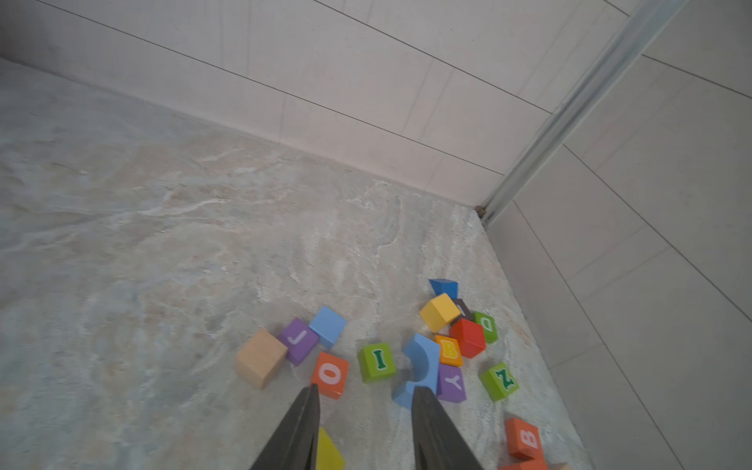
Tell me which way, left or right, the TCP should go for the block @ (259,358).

left

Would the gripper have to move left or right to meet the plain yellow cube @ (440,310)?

right

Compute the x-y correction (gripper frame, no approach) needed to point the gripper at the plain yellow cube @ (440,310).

3.5 inches right, 4.5 inches down

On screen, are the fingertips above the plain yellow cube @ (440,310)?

no

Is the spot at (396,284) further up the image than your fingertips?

yes

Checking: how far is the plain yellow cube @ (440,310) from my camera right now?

12.4 inches

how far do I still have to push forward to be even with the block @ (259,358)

3.7 inches

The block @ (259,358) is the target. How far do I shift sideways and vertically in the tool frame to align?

3.4 inches left, 3.3 inches down

